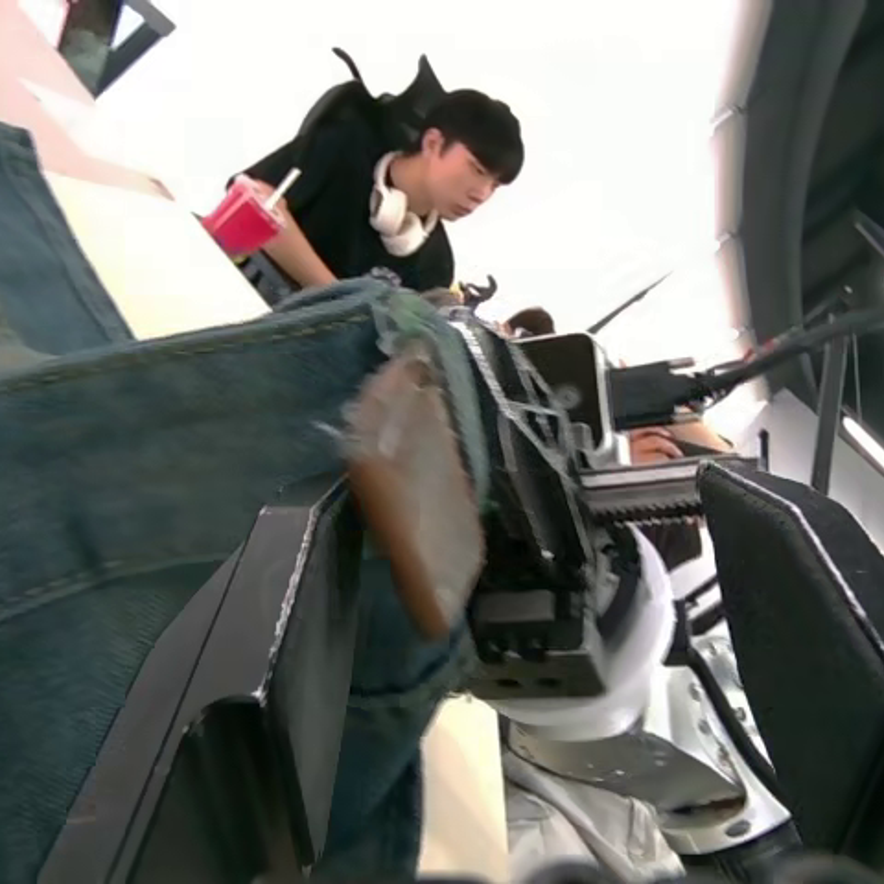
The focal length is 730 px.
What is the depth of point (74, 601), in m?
0.123
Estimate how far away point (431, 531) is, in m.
0.094
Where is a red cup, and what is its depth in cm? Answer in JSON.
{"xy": [244, 225], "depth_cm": 88.9}
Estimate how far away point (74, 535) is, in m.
0.118
